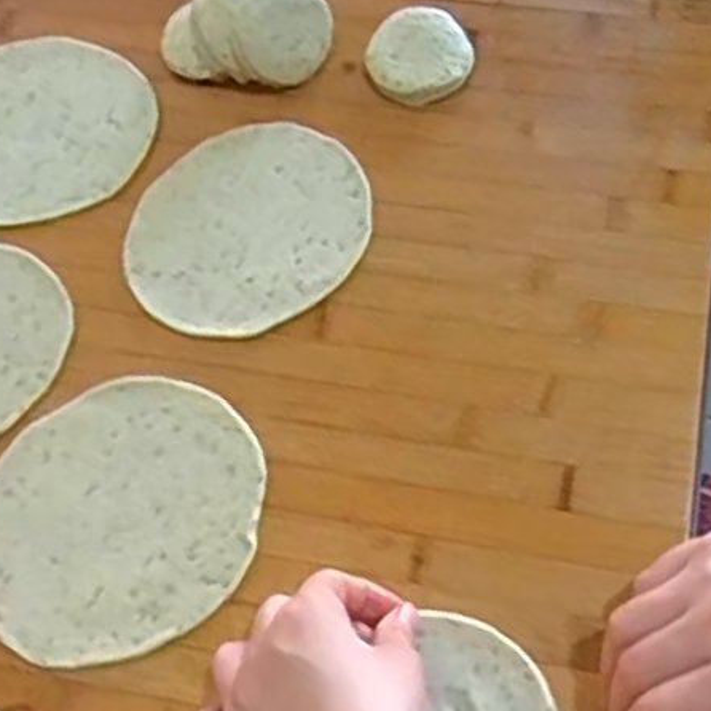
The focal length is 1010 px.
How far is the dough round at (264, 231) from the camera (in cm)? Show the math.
Endpoints: (125, 234), (372, 234)
Physical span ≈ 13.7 cm
Apparent span = 372 − 125 = 247 px
Depth = focal length × physical span / apparent span = 1010 × 13.7 / 247 = 56.0 cm
